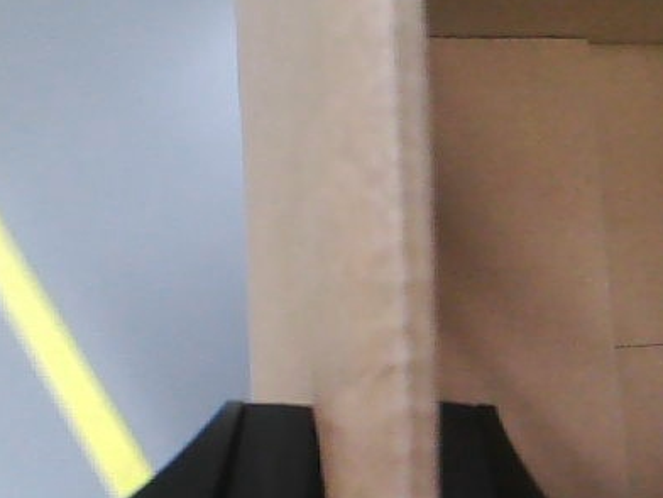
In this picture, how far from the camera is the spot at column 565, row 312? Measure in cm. About 33.4 centimeters from the camera.
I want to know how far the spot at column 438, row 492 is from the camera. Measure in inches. Estimated at 3.4 inches.
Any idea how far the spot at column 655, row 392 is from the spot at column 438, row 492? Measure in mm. Somewhere around 280 millimeters.
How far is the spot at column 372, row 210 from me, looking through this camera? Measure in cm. Estimated at 8.6 centimeters.
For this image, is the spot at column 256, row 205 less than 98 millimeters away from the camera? no
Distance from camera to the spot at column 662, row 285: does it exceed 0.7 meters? no
